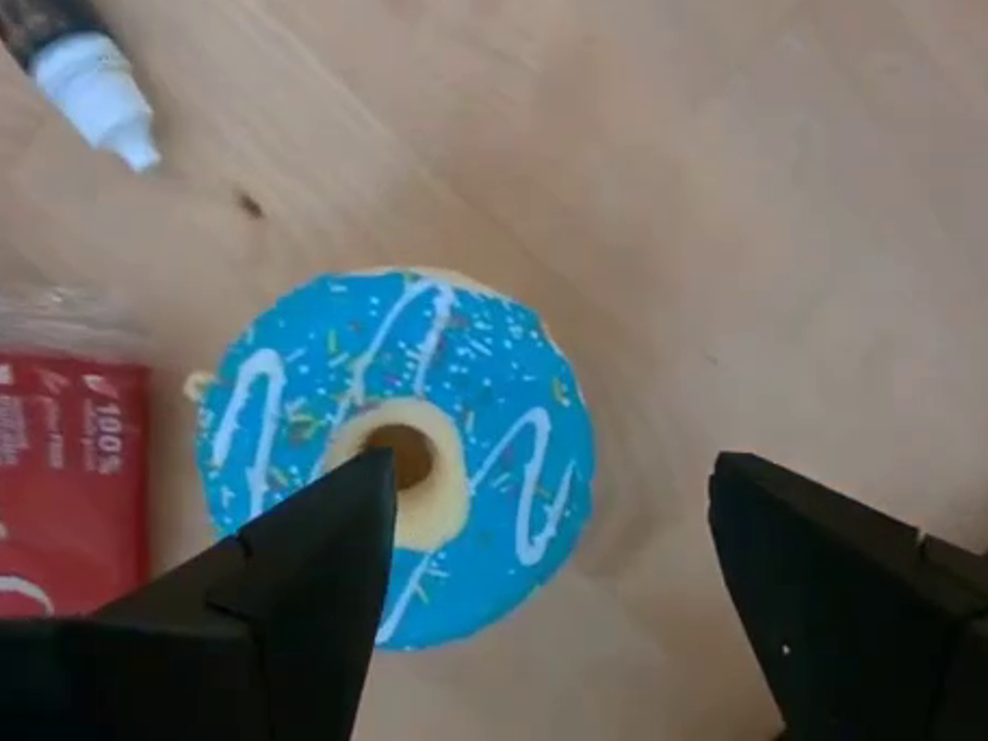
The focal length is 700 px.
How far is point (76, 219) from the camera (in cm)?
15.8
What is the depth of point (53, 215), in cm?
15.7
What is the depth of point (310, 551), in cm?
7.1
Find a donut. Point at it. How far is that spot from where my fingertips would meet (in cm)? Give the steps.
Where the fingertips would meet: pixel (549, 475), depth ≈ 10.9 cm
Donut: pixel (395, 358), depth ≈ 12.9 cm
Ahead = object depth − fingertip depth = 12.9 − 10.9 = 2.0 cm
Right of the fingertips ≈ -2.6 cm
Down from the fingertips ≈ -1.8 cm
Distance = √(ahead² + right² + down²) = √(2.0² + (-2.6)² + (-1.8)²) = 3.7 cm
